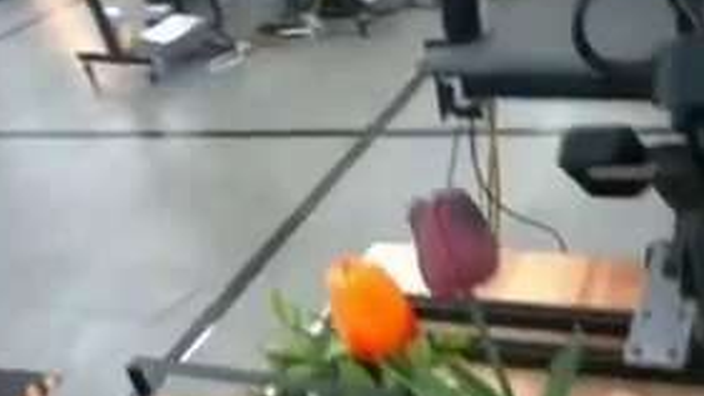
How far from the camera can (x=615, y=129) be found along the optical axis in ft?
1.454

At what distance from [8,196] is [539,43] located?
3034 millimetres

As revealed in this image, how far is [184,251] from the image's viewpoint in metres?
2.815

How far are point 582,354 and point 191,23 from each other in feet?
13.454

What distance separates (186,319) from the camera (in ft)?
8.080

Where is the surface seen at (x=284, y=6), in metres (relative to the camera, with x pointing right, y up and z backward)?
(-0.341, 1.011, -4.607)

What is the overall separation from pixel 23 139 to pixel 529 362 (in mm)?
3789

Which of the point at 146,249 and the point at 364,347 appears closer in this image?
the point at 364,347

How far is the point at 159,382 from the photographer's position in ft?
1.764

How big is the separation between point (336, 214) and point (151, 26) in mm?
2265

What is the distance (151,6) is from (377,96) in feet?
5.735

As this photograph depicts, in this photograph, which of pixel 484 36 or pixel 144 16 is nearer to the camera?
pixel 484 36

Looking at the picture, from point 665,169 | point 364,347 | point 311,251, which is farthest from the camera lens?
point 311,251

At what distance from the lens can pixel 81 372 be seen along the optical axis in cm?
235.5

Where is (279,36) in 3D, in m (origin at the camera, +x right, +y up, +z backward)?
(-0.365, 0.842, -4.546)

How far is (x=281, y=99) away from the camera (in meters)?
3.789

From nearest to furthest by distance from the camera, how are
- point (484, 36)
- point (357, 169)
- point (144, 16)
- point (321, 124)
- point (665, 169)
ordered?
point (665, 169) < point (484, 36) < point (357, 169) < point (321, 124) < point (144, 16)

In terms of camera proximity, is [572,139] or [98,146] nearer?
[572,139]

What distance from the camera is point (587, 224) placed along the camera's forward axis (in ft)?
7.473

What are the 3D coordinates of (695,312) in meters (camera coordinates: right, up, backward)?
(0.291, -0.095, -0.652)

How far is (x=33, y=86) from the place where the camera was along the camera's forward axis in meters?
4.721

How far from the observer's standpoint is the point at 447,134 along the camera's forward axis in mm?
3109

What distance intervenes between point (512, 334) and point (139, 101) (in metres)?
3.691
